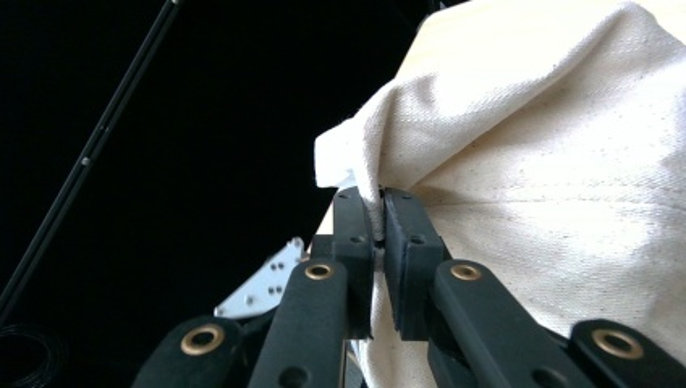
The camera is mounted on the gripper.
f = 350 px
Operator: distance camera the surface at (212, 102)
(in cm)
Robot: Its depth is about 106.4 centimeters.
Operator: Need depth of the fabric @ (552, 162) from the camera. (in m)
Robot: Its depth is about 0.139 meters.
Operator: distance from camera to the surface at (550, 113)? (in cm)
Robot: I'd estimate 13.3 centimeters.
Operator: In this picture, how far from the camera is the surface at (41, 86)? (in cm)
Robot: 85.5 centimeters, roughly.
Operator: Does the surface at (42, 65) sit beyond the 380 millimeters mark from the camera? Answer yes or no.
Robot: yes
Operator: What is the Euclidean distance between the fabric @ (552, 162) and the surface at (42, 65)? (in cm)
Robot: Roughly 112.0 centimeters in a straight line.
